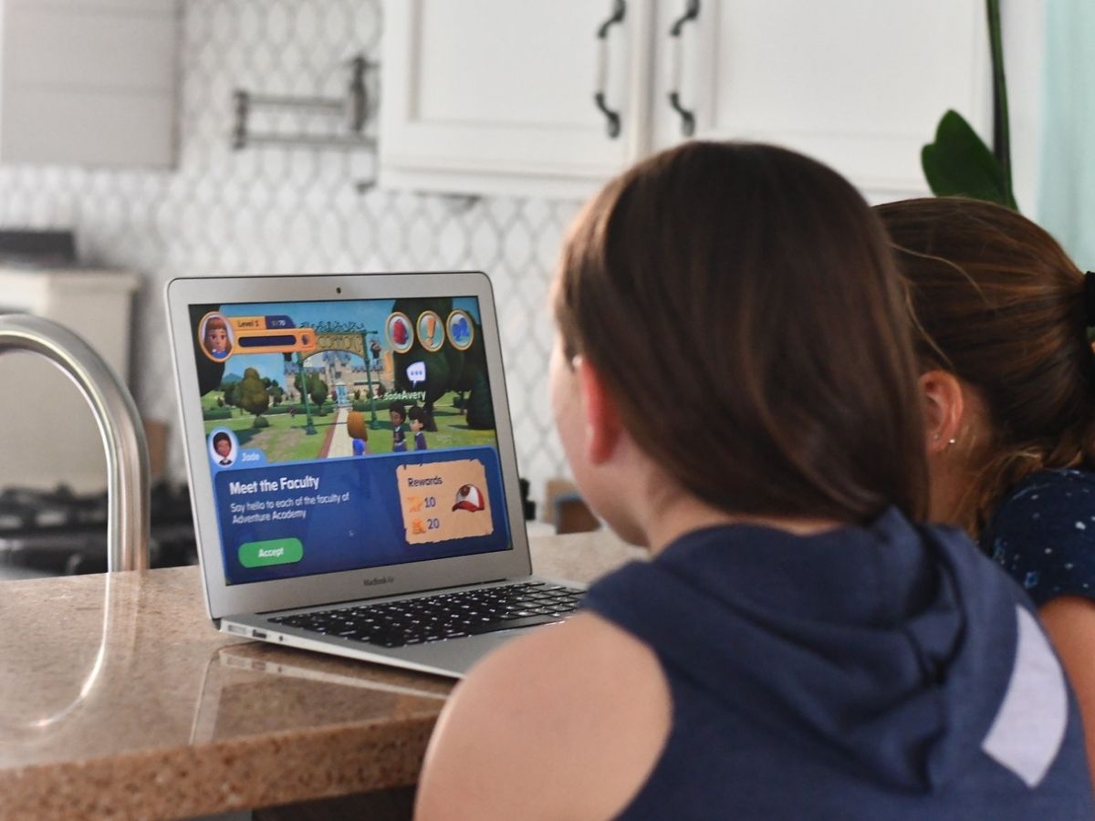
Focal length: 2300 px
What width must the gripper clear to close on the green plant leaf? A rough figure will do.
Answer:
In reality, the green plant leaf is 6 cm wide.
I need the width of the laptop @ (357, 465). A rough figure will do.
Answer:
Side to side, the width of the laptop @ (357, 465) is about 28 cm.
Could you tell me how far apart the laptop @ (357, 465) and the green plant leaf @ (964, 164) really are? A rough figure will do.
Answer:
distance from the laptop @ (357, 465) to the green plant leaf @ (964, 164) is roughly 84 cm
